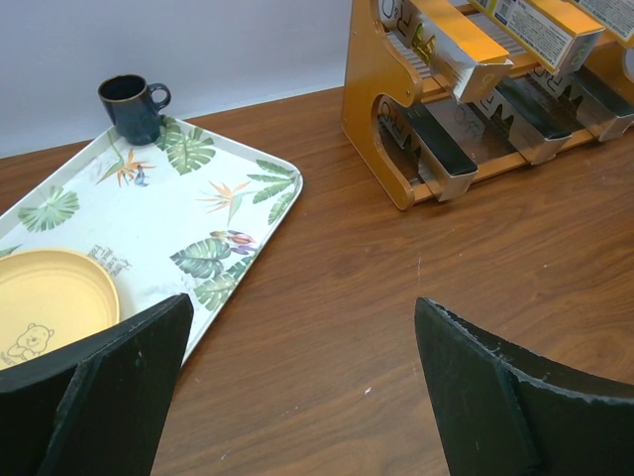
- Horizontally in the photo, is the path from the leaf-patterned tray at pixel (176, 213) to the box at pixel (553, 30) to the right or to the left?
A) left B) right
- B)
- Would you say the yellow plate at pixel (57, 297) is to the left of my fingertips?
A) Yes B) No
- A)
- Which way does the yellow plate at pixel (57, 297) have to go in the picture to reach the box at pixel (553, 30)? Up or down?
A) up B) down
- A)
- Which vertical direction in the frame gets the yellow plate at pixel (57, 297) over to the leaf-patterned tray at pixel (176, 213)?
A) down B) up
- B)
